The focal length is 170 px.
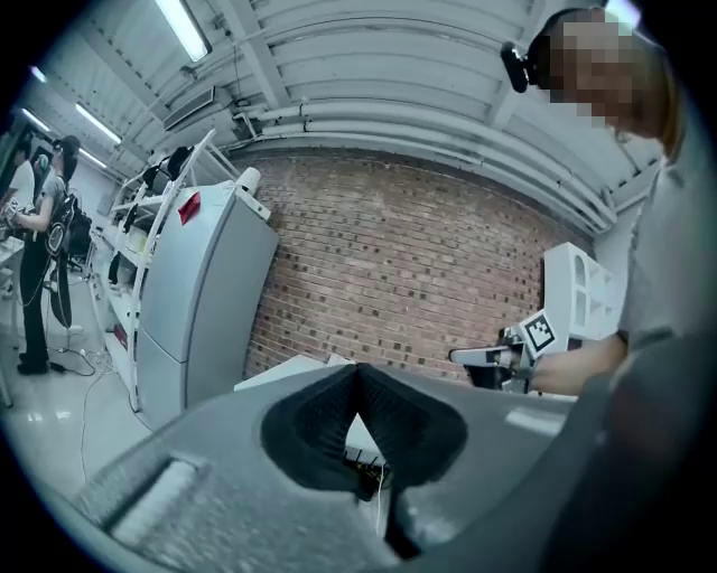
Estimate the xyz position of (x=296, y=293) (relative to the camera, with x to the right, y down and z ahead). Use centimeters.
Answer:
(-43.8, 6.4, 114.2)

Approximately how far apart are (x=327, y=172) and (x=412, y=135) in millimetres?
773

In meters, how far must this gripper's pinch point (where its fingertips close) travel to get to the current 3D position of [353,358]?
1.026

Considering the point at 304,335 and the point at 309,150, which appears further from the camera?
the point at 309,150

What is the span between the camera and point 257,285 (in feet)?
3.373

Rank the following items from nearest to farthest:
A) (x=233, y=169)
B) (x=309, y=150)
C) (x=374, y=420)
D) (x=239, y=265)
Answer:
1. (x=374, y=420)
2. (x=239, y=265)
3. (x=233, y=169)
4. (x=309, y=150)

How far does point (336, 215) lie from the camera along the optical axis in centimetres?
121.8

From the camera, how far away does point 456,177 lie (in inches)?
48.26

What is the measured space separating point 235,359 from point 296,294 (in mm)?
611

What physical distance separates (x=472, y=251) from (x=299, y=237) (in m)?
1.296

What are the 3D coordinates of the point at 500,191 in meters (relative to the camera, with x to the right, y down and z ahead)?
(1.323, -0.871, 1.188)

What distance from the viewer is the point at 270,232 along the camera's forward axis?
1.017 metres

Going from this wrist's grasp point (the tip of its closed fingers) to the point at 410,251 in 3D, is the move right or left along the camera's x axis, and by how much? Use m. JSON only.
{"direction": "right", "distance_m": 0.352}

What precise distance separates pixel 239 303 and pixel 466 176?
6.733 ft

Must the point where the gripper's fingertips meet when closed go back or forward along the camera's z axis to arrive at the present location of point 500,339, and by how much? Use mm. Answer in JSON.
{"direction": "forward", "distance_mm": 159}

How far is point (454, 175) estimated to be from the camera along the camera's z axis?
1.231 meters

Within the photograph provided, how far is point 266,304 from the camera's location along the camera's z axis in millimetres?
1146

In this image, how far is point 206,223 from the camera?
594 mm

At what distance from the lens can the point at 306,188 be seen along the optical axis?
128.6cm

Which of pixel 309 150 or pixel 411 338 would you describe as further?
pixel 309 150

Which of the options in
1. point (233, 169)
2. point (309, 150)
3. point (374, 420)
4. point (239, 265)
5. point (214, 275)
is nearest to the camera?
point (374, 420)

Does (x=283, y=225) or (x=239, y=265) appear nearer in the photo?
(x=239, y=265)

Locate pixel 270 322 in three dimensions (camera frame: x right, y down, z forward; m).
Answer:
(-0.636, 0.277, 1.122)

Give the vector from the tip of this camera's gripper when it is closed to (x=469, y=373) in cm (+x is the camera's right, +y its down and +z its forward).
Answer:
(20.4, 11.7, 15.7)

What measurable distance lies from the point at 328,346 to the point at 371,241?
776 mm

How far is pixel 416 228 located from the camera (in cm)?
115.7

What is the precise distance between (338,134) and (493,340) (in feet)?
6.688
